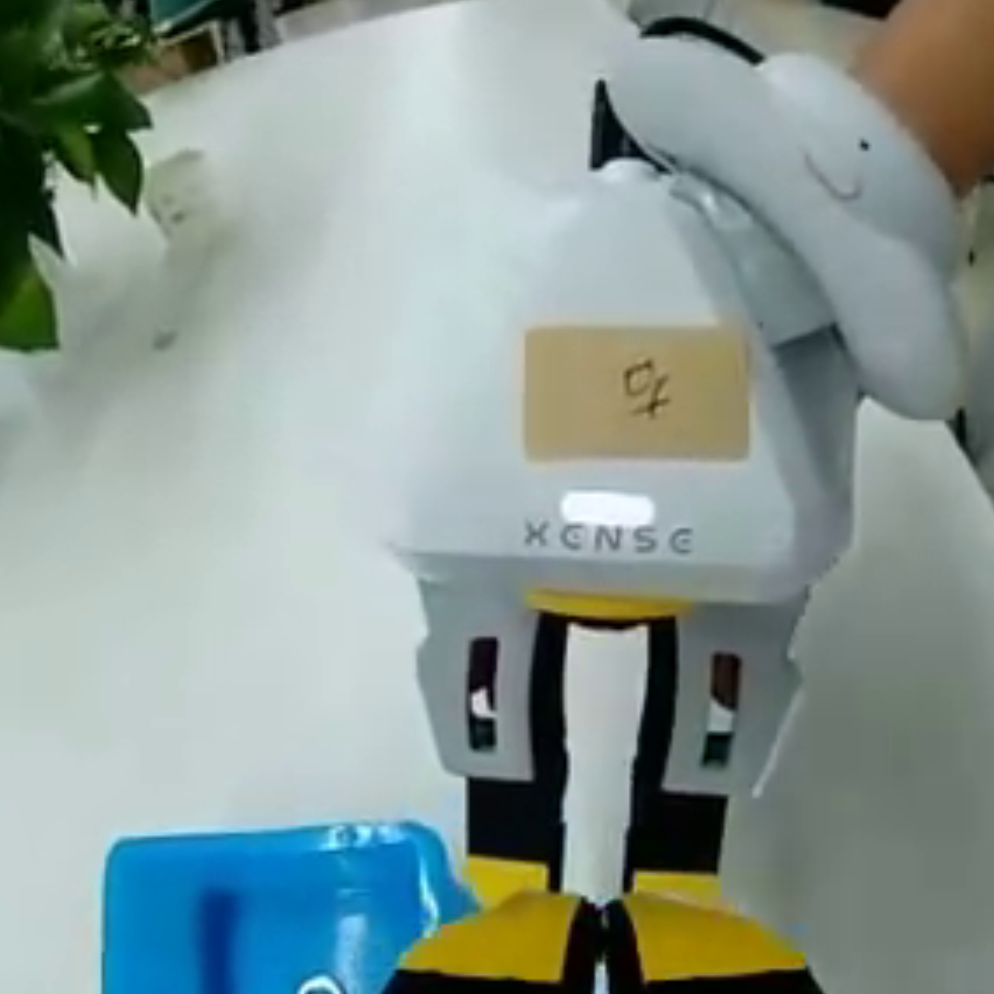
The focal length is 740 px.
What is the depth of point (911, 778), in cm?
24.8
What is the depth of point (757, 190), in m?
0.075
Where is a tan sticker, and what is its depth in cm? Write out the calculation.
Pixel: (617, 393)
Edge pixels: (526, 393), (747, 393)
Span in the image = 747 − 526 = 221 px
Physical span ≈ 2.5 cm
Distance = focal length × physical span ÷ span in the image = 740 × 2.5 ÷ 221 = 8.4 cm
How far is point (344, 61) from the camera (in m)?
0.953
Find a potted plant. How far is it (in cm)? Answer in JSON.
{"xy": [47, 113], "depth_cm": 29.1}
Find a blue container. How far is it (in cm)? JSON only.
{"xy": [225, 925], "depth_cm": 22.8}
